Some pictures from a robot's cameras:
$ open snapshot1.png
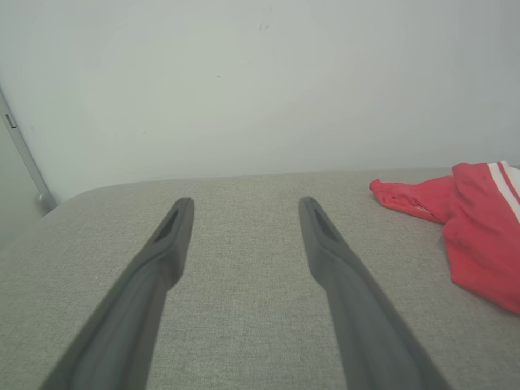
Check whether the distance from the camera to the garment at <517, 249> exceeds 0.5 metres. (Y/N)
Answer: N
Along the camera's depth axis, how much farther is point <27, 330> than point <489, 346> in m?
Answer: approximately 0.037 metres
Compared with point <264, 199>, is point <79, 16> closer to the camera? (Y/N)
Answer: N
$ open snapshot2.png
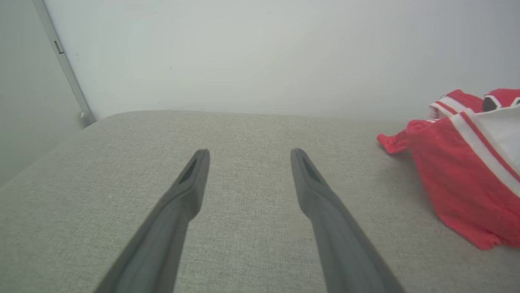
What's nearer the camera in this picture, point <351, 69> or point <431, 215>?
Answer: point <431, 215>
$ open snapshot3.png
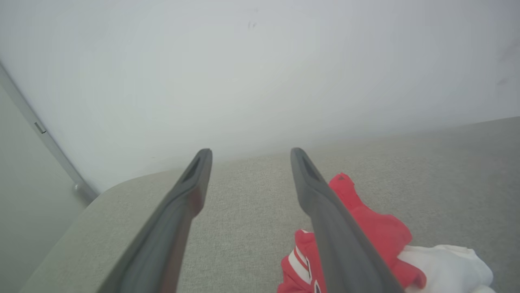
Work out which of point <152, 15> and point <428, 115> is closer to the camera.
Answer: point <152, 15>
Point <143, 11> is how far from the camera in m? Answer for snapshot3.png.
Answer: approximately 0.449 metres
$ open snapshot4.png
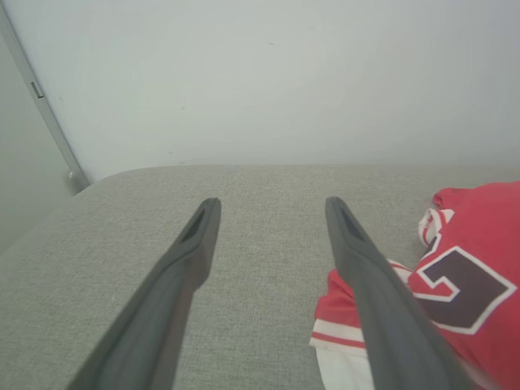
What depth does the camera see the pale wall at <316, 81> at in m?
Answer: approximately 0.521 metres
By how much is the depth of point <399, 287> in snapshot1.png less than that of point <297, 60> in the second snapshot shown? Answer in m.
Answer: 0.308 metres
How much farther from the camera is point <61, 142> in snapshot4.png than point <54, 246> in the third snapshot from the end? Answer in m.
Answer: 0.514 metres
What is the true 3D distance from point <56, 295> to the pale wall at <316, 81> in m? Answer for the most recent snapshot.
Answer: approximately 0.514 metres
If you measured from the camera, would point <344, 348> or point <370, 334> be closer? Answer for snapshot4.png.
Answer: point <370, 334>
